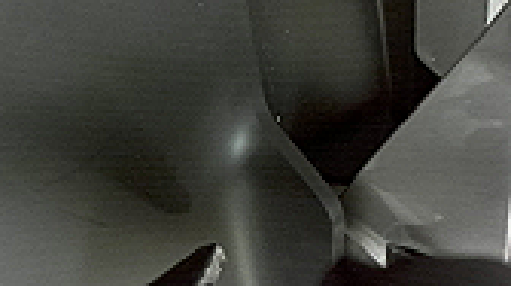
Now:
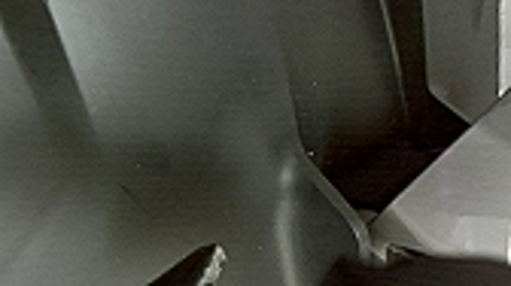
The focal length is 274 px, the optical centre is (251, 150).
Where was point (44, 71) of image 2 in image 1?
out of view
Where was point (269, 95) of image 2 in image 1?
[219, 28]
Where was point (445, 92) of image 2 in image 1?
[432, 56]
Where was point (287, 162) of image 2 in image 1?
[245, 123]
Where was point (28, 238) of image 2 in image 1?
out of view
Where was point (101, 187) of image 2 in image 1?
out of view
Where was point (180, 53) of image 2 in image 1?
out of view
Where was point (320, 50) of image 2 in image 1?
out of view
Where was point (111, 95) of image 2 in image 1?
out of view
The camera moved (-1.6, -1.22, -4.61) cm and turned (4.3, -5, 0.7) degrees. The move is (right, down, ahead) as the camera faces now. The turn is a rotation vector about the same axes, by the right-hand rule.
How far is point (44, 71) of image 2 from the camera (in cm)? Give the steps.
In image 1: out of view, so can't triangulate
Estimated depth ≈ 11.3 cm
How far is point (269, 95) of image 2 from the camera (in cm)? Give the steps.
In image 1: (219, 28)
Lens distortion: small
Corrected for the turn = (219, 28) rotated by (-4.3, 5, -0.7) degrees = (242, 53)
Shift in y = 53 - 95 = -42 px
Pixels from centre = 53 - 150 = -97 px
Depth = (focal length × move down - pixels from centre × move ahead) / shift = (274 × (-1.22) - (-97) × (-4.61)) / (-42) = (-334.28 - 447.17) / (-42) = -781.45 / (-42) = 18.6 cm
